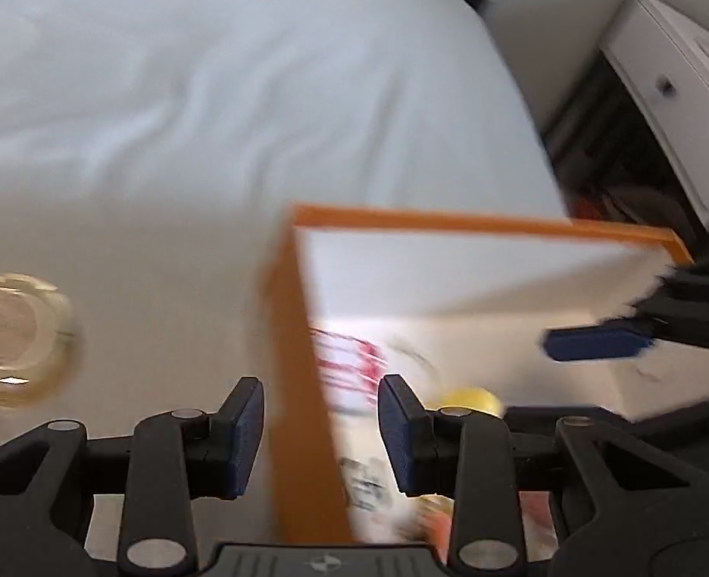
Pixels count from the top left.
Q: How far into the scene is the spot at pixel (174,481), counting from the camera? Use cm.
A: 7.8
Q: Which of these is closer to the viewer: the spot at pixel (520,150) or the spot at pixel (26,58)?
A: spot at pixel (26,58)
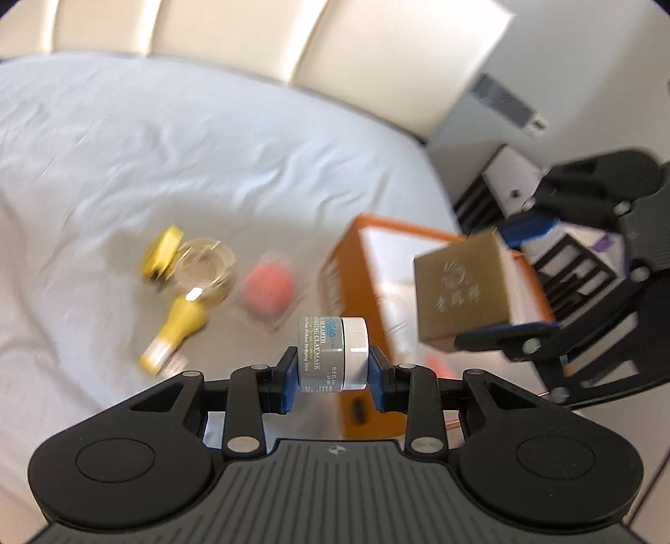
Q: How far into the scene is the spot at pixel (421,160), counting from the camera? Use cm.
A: 75.2
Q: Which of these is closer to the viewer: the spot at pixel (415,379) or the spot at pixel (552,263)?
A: spot at pixel (415,379)
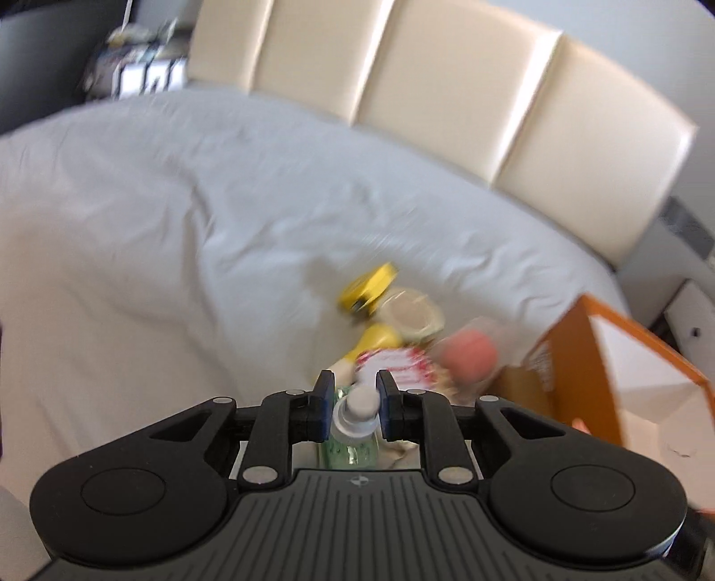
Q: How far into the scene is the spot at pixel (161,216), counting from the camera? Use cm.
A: 36.2
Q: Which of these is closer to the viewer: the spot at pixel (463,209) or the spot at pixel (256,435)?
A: spot at pixel (256,435)
